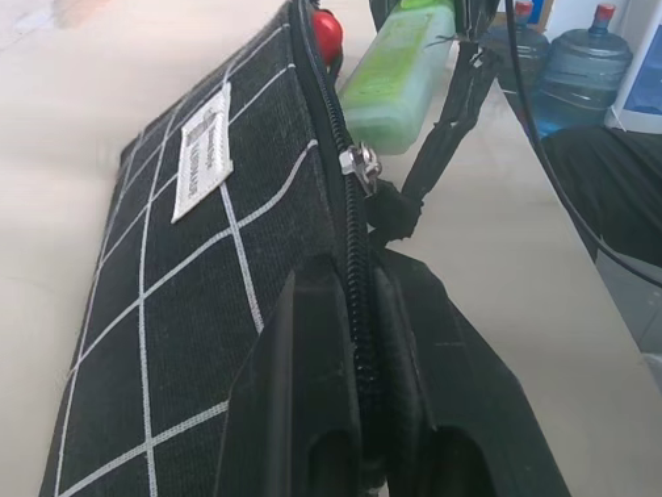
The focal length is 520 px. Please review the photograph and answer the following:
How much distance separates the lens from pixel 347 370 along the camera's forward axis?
6.2cm

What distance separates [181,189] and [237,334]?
0.264ft

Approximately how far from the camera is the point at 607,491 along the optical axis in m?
0.17

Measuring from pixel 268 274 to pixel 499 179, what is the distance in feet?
0.73

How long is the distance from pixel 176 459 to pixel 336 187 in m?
0.07

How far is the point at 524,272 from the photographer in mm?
243

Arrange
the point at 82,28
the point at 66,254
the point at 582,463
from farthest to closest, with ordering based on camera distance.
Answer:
the point at 82,28 → the point at 66,254 → the point at 582,463

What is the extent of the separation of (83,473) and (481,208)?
22.2 centimetres

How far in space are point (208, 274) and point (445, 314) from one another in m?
0.08

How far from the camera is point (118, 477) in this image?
0.13 meters

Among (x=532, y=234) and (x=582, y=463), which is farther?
(x=532, y=234)

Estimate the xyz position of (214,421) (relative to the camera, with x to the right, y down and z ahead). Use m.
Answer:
(-0.026, 0.039, 0.114)

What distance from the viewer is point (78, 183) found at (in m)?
0.29

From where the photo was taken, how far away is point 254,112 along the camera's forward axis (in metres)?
0.16

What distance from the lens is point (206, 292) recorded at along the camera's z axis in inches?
5.35

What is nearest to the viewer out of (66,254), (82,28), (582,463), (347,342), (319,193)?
(347,342)

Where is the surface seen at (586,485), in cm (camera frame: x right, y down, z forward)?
(8.0, 7.5, 16.6)

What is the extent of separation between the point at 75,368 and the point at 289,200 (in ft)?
0.37

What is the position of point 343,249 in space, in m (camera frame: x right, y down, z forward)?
(0.002, 0.000, 0.093)

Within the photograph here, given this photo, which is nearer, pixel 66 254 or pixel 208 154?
pixel 208 154

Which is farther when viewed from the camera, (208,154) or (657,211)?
(657,211)

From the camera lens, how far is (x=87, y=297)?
21.9 cm

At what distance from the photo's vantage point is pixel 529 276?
0.24 meters
